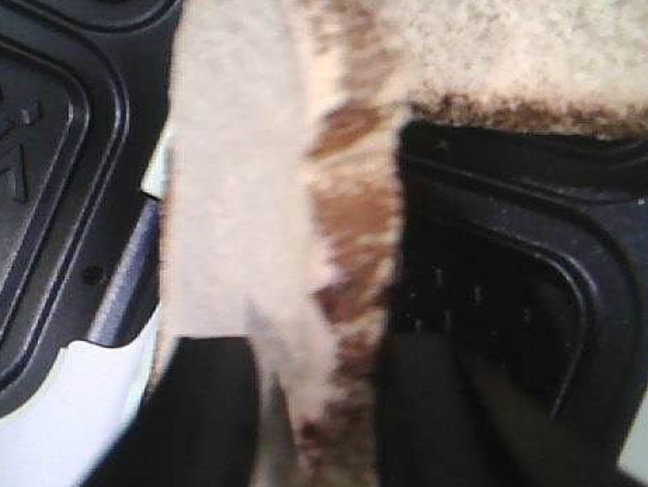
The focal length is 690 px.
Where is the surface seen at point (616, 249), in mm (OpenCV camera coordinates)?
(60, 1, 145)

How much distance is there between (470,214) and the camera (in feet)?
0.56

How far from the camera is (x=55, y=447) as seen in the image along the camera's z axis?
36.1 cm

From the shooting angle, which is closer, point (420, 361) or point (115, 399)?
point (420, 361)

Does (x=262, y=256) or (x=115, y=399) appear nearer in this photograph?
(x=262, y=256)

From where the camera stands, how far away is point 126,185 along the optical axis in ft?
0.74

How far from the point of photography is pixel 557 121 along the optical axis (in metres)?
0.16

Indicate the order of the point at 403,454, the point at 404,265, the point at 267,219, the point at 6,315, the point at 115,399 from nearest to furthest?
the point at 403,454 → the point at 267,219 → the point at 404,265 → the point at 6,315 → the point at 115,399

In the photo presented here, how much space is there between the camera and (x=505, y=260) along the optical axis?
16.4 cm

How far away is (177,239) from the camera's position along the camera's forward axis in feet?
0.50

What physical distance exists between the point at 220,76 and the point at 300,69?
0.103ft

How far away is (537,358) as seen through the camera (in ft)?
0.51

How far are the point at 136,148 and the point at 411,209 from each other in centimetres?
9.6

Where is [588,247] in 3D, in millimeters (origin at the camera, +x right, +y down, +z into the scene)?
(56, 1, 149)

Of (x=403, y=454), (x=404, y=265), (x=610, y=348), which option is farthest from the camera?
(x=404, y=265)

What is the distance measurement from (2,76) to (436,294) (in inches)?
5.54

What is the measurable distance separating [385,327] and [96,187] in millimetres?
144

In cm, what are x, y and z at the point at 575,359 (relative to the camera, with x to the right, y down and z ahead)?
(5.2, 2.4, 14.8)

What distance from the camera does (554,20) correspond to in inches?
6.21

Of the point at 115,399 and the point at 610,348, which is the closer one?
the point at 610,348

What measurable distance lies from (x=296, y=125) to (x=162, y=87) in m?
0.14

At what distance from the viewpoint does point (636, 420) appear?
137mm

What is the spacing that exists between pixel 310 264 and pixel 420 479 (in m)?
0.03
